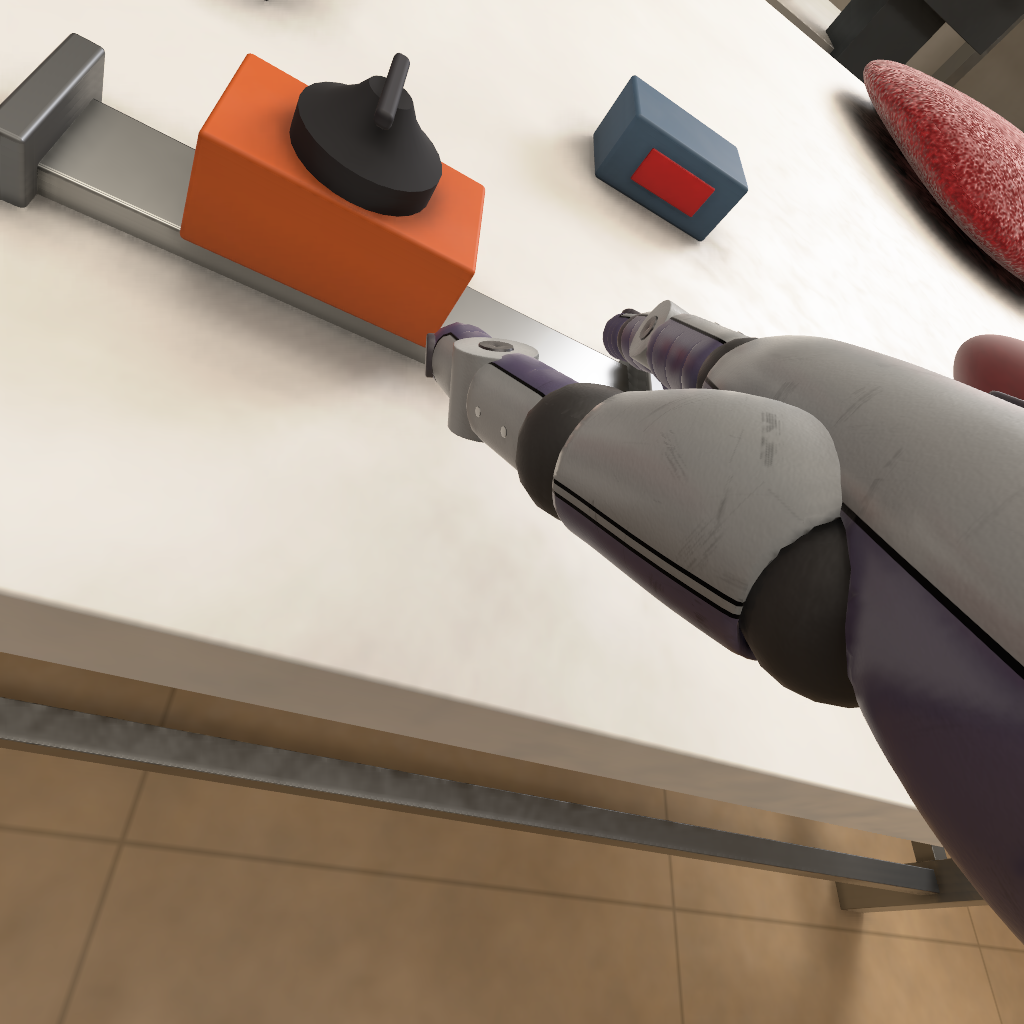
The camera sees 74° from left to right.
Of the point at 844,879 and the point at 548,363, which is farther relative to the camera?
the point at 844,879

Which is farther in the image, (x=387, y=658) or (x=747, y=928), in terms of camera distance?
(x=747, y=928)

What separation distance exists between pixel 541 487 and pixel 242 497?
146 mm

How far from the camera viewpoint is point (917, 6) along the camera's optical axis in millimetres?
1864

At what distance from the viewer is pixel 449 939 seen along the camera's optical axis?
0.998 m

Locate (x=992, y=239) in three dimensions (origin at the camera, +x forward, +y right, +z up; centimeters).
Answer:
(90.3, 63.6, 36.1)

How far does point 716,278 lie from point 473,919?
3.178ft

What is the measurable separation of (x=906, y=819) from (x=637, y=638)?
0.186 metres

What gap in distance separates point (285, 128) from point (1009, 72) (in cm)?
477.3

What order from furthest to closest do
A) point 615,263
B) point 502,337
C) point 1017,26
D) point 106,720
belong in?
point 1017,26 → point 106,720 → point 615,263 → point 502,337

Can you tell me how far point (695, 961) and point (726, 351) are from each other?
4.434 ft

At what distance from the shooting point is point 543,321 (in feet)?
1.190

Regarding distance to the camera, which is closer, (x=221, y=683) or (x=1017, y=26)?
(x=221, y=683)

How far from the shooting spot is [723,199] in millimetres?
487

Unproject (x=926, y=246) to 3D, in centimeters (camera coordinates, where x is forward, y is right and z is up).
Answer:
(87.9, 53.4, 34.2)

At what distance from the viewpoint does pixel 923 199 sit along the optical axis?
3.318 ft

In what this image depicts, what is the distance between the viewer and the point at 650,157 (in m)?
0.464

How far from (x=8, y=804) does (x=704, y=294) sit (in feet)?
3.152

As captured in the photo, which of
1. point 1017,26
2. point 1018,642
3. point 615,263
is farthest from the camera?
point 1017,26

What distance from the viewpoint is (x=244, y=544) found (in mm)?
218

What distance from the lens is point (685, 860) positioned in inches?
49.94

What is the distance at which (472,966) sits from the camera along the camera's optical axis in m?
0.996

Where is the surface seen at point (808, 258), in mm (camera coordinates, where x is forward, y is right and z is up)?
(625, 272, 232)
